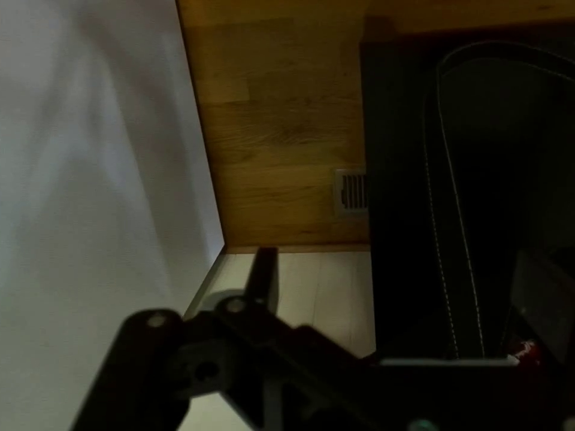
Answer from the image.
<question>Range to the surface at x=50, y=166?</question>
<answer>599 mm</answer>
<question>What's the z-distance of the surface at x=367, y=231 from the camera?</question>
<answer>1193 mm</answer>
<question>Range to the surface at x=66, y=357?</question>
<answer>614 mm</answer>
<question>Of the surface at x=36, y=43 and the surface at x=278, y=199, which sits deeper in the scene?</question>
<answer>the surface at x=278, y=199</answer>
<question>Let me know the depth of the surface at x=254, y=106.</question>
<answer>1075 mm</answer>
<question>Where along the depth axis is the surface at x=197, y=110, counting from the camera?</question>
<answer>1089 mm</answer>
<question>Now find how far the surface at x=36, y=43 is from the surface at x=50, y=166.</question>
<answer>155 mm</answer>
